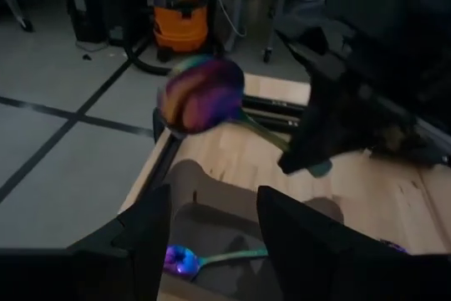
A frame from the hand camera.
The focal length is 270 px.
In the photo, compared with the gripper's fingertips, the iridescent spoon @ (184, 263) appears lower.
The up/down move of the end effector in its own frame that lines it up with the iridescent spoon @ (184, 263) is 158 mm down.
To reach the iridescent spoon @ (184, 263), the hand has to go left.
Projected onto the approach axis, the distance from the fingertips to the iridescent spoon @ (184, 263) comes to 139 mm.
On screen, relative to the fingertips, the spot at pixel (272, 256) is lower.
